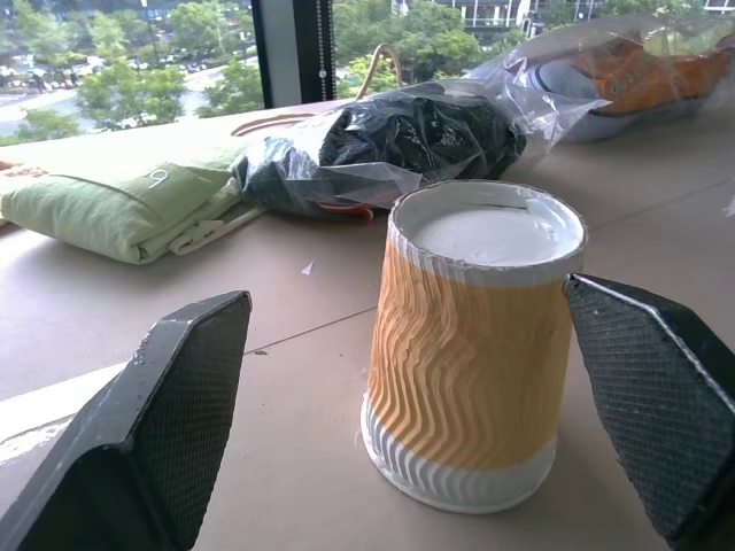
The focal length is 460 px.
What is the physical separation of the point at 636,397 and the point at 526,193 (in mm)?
81

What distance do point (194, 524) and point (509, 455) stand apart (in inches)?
3.88

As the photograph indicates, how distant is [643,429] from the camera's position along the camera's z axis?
73mm

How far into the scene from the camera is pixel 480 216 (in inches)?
5.42

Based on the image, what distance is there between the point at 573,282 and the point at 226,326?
7.9cm

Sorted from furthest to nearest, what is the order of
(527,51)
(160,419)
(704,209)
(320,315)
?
1. (527,51)
2. (704,209)
3. (320,315)
4. (160,419)

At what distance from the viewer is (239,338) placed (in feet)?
0.309

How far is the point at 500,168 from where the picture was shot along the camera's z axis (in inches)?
13.06

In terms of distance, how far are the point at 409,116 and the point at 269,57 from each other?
0.659 meters

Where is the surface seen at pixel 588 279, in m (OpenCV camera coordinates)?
(0.047, 0.001, 0.096)

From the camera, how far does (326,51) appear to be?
2.305 feet

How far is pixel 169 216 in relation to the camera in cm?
26.2

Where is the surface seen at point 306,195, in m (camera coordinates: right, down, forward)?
(-0.037, -0.047, 0.266)

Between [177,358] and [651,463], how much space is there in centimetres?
7.6

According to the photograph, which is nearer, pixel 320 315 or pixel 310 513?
pixel 310 513

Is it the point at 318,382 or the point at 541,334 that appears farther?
the point at 318,382

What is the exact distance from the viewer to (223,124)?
47.2cm

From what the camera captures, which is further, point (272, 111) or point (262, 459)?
point (272, 111)

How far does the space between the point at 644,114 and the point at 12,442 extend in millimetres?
568

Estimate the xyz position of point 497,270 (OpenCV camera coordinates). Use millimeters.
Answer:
(32, -1, 110)

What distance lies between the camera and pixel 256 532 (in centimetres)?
13.6

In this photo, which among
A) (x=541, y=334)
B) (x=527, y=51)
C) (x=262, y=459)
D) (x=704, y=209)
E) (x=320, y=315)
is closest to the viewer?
(x=541, y=334)

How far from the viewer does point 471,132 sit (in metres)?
0.302
